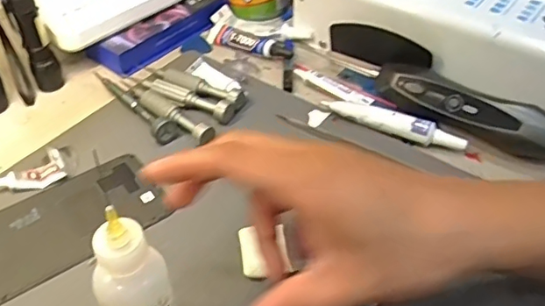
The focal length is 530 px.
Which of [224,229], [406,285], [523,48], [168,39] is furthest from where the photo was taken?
[168,39]

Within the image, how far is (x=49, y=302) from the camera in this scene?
0.987 ft

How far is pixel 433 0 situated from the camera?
16.97 inches

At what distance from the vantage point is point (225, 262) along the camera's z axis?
32.2 cm

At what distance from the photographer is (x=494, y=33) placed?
389mm

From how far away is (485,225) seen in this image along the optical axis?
229mm

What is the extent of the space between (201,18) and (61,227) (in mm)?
261

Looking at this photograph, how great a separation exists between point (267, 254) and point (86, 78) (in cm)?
28.1

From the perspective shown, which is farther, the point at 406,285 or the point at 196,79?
the point at 196,79

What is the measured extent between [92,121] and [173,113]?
6.8 centimetres

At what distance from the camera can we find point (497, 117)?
1.251 feet

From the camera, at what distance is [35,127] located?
1.362 feet

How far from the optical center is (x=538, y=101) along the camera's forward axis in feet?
1.296

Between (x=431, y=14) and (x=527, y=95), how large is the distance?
0.299ft

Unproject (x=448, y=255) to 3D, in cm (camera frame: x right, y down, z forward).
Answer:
(7.1, 4.1, 22.2)

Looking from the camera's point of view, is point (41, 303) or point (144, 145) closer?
point (41, 303)

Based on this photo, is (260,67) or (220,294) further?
(260,67)

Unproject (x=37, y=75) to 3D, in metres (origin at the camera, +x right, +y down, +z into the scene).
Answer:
(-0.204, -0.067, 0.448)

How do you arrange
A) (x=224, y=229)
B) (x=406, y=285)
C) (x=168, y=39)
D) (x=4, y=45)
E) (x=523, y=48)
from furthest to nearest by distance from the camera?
(x=168, y=39)
(x=4, y=45)
(x=523, y=48)
(x=224, y=229)
(x=406, y=285)

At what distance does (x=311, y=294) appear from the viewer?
0.220 meters

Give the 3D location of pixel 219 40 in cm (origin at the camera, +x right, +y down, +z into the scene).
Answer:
(-5.1, -10.7, 50.4)

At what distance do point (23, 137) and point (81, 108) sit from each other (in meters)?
0.051

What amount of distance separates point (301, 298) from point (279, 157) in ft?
0.198
